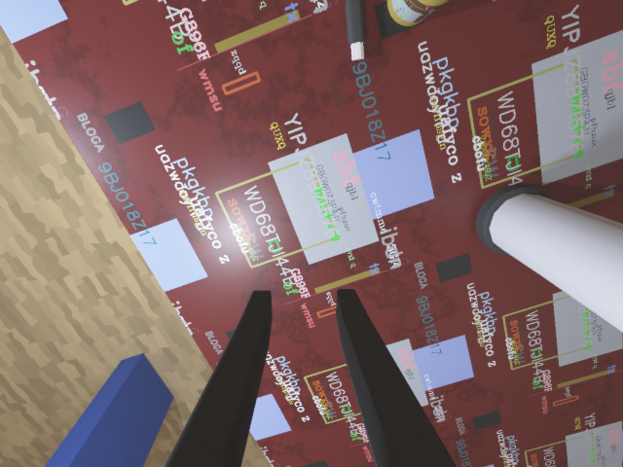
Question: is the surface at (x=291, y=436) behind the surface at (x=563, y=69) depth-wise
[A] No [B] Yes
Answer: B

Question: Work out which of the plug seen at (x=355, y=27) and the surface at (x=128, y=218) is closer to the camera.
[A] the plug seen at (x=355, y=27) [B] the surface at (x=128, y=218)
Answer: A

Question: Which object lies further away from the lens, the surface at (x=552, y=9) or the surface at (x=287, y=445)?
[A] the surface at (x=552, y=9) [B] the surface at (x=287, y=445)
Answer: B

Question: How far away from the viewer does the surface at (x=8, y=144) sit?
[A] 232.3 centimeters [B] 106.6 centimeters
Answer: B

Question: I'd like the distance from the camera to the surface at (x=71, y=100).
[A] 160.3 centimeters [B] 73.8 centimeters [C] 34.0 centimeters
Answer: C

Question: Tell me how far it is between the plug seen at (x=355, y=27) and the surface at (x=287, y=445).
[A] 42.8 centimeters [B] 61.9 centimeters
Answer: B

